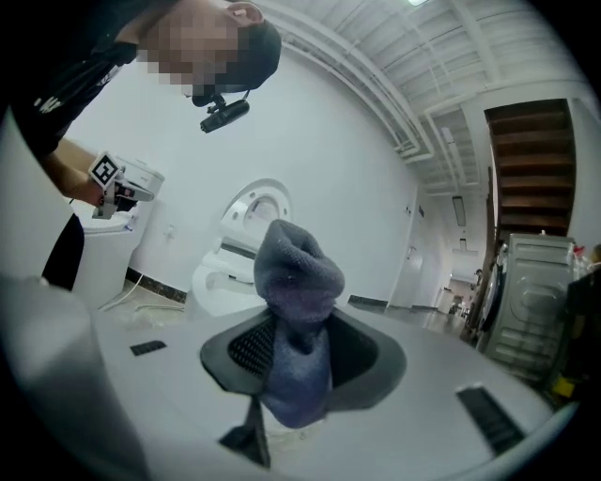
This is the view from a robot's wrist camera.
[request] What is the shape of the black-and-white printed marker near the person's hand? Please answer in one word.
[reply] Square
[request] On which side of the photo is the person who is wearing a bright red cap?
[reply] Left, but the cap is dark.
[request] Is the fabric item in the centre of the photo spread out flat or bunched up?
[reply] The fabric item is bunched up.
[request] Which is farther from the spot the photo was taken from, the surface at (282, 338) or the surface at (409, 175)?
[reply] surface at (409, 175)
